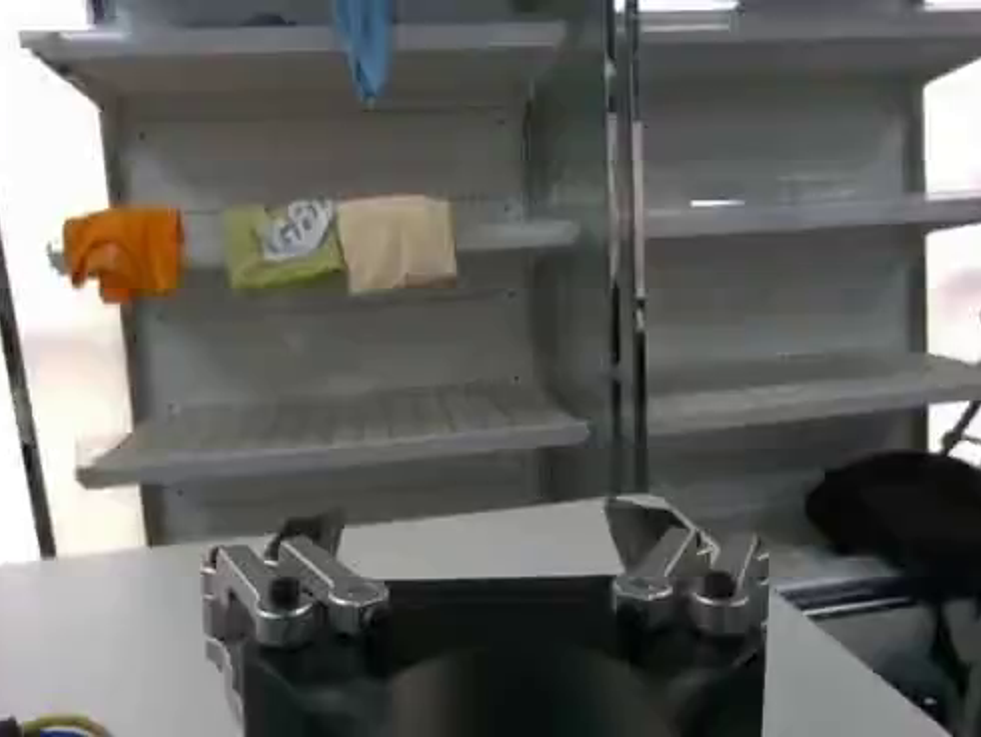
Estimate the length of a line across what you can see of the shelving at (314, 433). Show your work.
Real span ≈ 87.2 cm
Edge pixels: (106, 452), (563, 412)
Span in pixels = √((563 − 106)² + (452 − 412)²) = 459 px
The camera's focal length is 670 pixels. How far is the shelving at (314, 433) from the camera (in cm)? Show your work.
Distance = focal length × real span ÷ span in pixels = 670 × 87.2 ÷ 459 = 127.3 cm
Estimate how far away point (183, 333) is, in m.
1.48
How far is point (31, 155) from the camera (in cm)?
158.2
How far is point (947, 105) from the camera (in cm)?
168.9
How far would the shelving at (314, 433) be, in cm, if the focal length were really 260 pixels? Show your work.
Distance = focal length × real span ÷ span in pixels = 260 × 87.2 ÷ 459 = 49.4 cm
